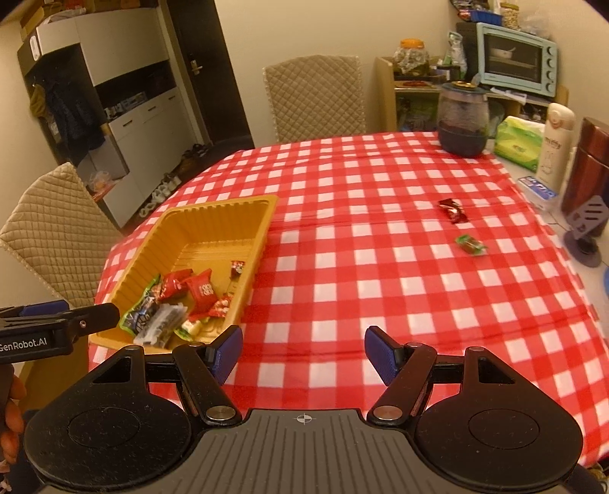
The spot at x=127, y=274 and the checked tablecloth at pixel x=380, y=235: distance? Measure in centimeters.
37.8 centimeters
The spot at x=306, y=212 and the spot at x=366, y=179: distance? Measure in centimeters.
14.8 centimeters
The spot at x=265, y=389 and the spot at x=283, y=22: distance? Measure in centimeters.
152.0 centimeters
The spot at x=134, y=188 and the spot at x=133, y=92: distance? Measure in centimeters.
103.1 centimeters
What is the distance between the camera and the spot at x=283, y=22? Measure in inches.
40.6 inches
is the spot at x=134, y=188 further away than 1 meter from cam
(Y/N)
Y
